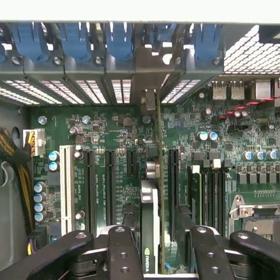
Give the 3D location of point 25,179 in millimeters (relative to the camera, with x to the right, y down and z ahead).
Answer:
(-102, 35, 205)

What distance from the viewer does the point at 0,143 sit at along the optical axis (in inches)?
6.06

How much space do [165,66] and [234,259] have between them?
0.10 metres

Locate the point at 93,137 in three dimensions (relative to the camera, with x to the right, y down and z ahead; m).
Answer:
(-0.046, -0.002, 0.224)

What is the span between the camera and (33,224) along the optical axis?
0.22 metres

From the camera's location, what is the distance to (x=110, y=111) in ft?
0.74

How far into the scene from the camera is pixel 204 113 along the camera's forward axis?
0.23 metres

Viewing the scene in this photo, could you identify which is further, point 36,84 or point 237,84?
point 237,84

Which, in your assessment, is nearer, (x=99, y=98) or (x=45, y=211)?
(x=99, y=98)

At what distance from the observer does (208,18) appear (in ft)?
0.26

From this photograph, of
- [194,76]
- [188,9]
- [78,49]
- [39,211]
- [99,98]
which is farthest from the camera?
[39,211]

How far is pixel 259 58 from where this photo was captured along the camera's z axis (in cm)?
15.8

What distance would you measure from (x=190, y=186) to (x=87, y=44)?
0.533 ft

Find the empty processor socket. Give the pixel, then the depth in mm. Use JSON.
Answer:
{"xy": [262, 213], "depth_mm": 230}

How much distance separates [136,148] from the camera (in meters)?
0.23

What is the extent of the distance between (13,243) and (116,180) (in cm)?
10.4

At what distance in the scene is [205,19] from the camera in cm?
7.8

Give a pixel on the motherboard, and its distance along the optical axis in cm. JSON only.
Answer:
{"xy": [108, 134], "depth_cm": 22.5}

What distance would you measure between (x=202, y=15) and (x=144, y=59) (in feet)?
0.14
